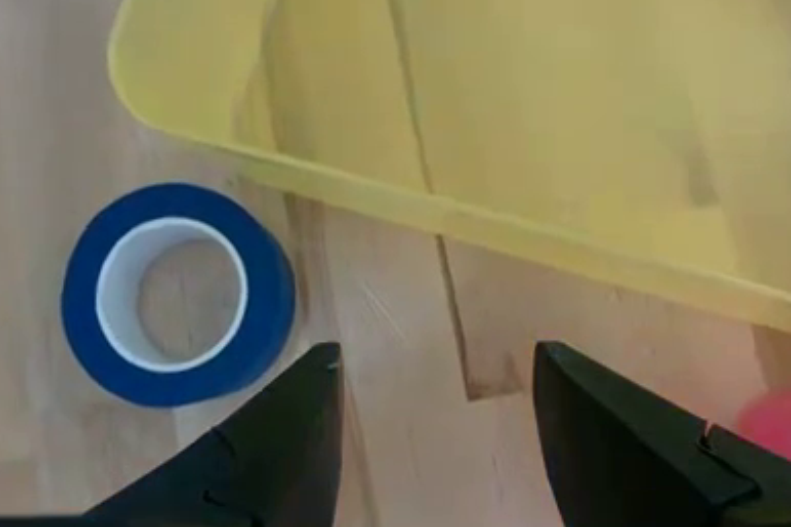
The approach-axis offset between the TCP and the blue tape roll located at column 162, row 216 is 8.1 centimetres.
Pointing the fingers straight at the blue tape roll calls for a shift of 7.4 centimetres left and 0.4 centimetres up.
